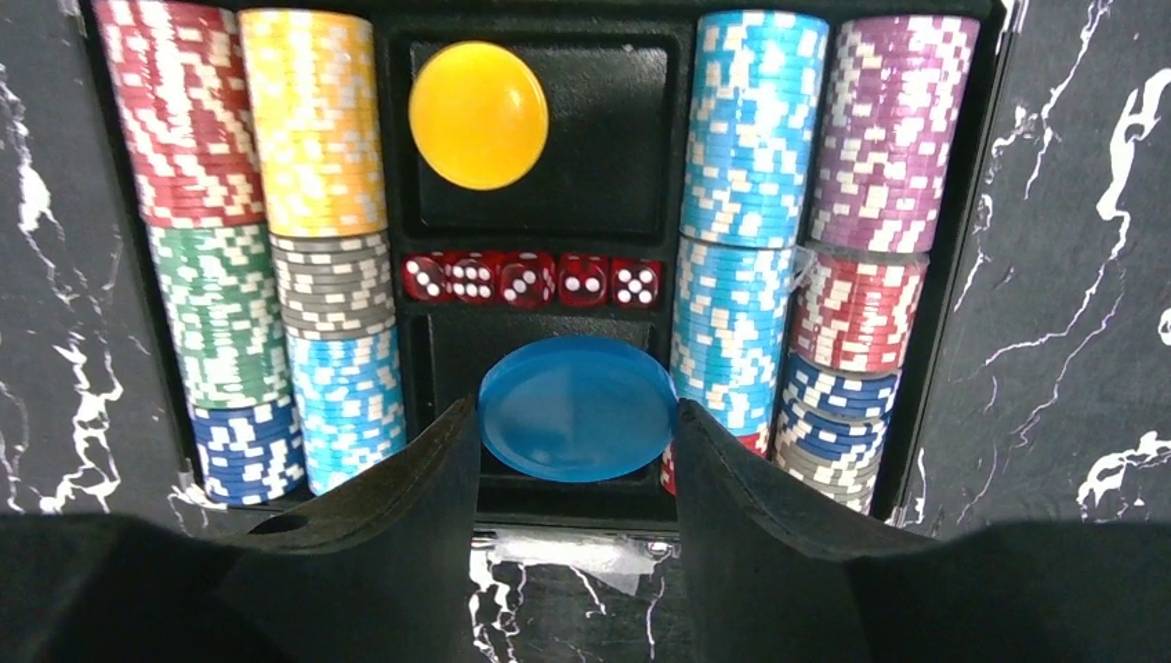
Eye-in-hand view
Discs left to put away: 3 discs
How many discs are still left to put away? There are 3 discs left to put away.
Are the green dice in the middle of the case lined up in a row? The dice are lined up in a row, but they are red, not green.
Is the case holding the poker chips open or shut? Open
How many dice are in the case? There are five dice in the case.
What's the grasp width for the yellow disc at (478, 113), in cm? 5.0 centimetres.
